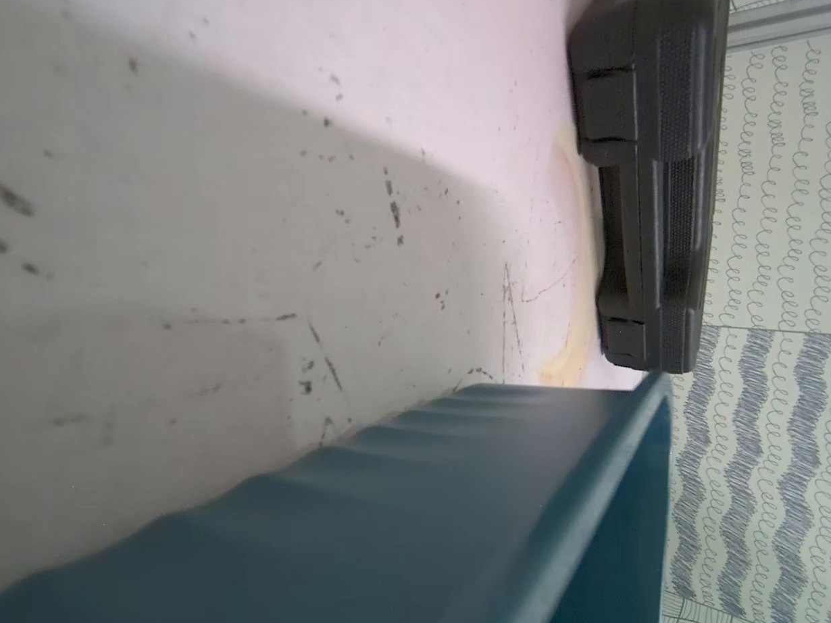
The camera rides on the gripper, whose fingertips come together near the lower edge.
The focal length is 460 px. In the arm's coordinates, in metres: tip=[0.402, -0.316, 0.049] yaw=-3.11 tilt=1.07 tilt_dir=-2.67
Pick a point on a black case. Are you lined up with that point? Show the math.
Black case: at (664, 146)
Spot straight below the gripper: (331, 548)
Error right in the image ≈ 0.185 m
Error up in the image ≈ 0.125 m
Image right, in the arm's axes = (cos(yaw), sin(yaw)) = (cos(-3.11), sin(-3.11)) = (-1.000, -0.032)
Image up, in the arm's axes = (-sin(yaw), cos(yaw)) = (0.032, -1.000)
Move = error right · image right + error up · image up = 0.185 · (-1.000, -0.032) + 0.125 · (0.032, -1.000) = (-0.181, -0.131) m
Target = tip + move = (0.402, -0.316) + (-0.181, -0.131) = (0.221, -0.447) m
Distance to move = √((-0.181)² + (-0.131)²) = 0.223 m
Lined up (within 0.02 m)? 0.223 ≥ 0.02, so no
